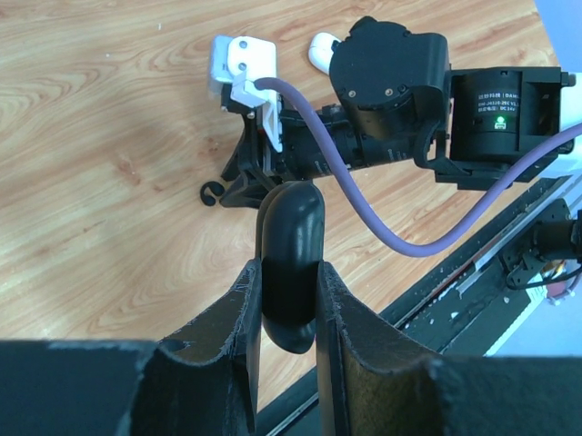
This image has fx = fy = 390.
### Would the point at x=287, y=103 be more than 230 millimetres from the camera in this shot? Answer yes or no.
yes

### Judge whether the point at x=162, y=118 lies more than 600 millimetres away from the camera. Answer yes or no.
no

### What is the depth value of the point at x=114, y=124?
The depth is 386 millimetres.

